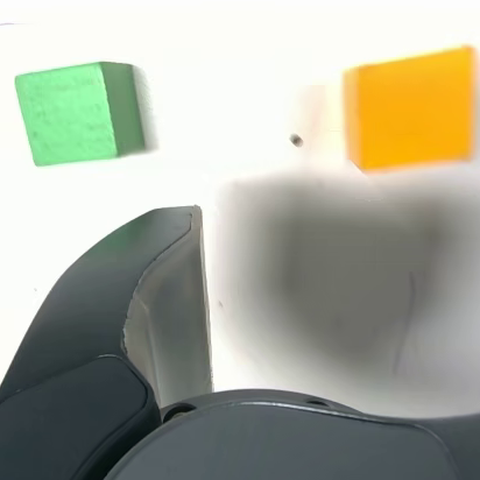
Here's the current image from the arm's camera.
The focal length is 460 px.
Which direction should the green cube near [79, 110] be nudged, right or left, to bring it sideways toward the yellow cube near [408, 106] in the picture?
right
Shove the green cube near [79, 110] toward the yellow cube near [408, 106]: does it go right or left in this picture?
right
